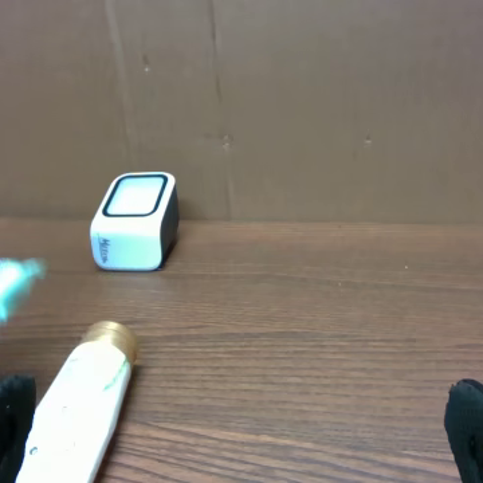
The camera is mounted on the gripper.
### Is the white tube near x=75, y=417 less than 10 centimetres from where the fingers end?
No.

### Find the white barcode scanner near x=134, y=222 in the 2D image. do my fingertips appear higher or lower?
Lower.

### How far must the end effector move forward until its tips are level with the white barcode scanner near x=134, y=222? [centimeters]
41.2 centimetres.

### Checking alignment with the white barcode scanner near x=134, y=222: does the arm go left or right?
Left.

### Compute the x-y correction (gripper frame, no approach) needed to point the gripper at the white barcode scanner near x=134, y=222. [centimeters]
Left by 13.0 centimetres, down by 12.7 centimetres.

